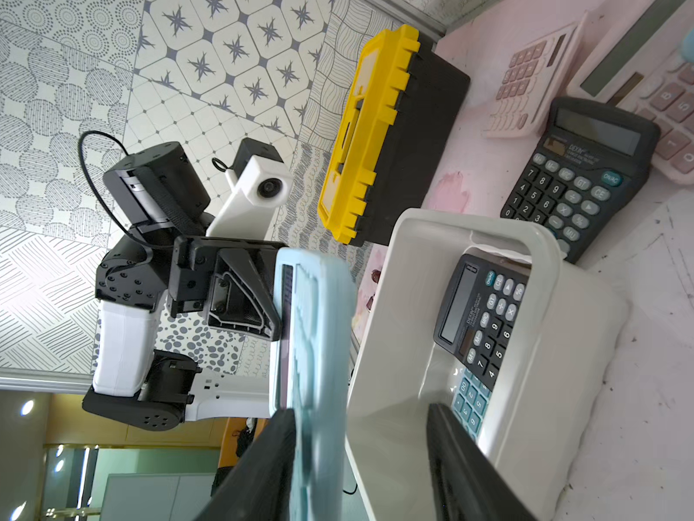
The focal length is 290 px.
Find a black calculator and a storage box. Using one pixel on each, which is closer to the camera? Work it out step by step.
Black calculator: at (585, 172), depth: about 28.8 cm
Storage box: at (574, 313), depth: about 20.9 cm
Compare the depths: 20.9 < 28.8
Closer: storage box
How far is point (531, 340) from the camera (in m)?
0.181
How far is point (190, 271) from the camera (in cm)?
24.0
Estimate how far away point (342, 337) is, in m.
0.084
